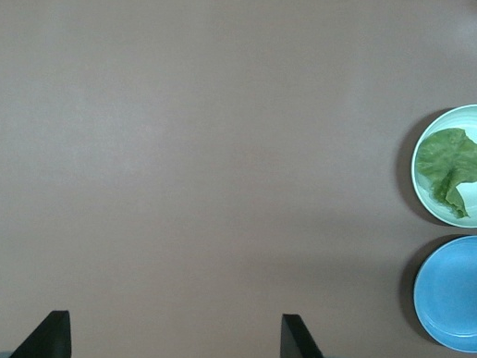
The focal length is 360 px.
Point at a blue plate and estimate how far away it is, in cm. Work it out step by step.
Location: (453, 279)
Edge pixels: (452, 240), (452, 348)
Size in pixels = 348 - 240 = 108 px
True size ≈ 18.4 cm
Depth = focal length × true size / size in pixels = 360 × 18.4 / 108 = 61.3 cm
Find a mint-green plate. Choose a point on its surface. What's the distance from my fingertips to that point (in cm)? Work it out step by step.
Where the fingertips would meet: pixel (176, 331), depth ≈ 16.4 cm
Mint-green plate: pixel (471, 117), depth ≈ 58.4 cm
Ahead = object depth - fingertip depth = 58.4 - 16.4 = 42.0 cm
Right of the fingertips ≈ 45.9 cm
Down from the fingertips ≈ -19.0 cm
Straight-line distance = √(ahead² + right² + down²) = √(42.0² + 45.9² + (-19.0)²) = 65.1 cm
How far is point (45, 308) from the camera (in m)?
0.636
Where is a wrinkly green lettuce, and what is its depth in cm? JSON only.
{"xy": [449, 158], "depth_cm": 58.8}
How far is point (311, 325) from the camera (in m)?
0.623
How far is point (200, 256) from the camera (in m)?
0.621
